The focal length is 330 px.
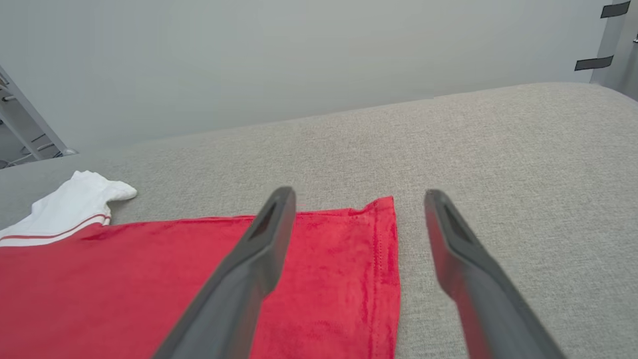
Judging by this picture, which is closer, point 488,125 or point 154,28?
point 488,125

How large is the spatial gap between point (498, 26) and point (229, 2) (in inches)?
18.56

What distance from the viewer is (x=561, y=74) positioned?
1.885ft

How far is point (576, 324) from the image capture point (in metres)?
0.180

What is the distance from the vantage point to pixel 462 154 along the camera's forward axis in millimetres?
313

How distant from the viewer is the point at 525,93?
0.394 m

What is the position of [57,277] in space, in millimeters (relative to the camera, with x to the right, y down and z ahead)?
(-230, 86, 304)

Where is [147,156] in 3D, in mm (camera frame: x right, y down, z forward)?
(-227, -30, 450)

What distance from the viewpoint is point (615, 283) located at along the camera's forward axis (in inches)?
7.52

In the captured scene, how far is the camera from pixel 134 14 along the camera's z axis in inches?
23.45

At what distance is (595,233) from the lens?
8.62 inches

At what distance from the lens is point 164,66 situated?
0.659m

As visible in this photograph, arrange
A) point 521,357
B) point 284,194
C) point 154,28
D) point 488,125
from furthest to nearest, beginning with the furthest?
point 154,28
point 488,125
point 284,194
point 521,357

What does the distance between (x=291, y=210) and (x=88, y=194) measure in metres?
0.382

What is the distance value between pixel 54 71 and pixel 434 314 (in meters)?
0.852

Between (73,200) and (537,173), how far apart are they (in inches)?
19.01

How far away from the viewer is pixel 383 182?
1.000ft

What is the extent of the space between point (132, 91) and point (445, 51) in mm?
641

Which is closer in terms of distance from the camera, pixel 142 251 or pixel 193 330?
pixel 193 330

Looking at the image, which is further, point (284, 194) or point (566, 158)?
point (566, 158)

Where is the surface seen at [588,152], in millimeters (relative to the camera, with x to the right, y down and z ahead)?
(253, -25, 281)

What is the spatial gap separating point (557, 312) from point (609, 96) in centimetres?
33.1

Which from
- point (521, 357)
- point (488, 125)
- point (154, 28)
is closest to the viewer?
point (521, 357)
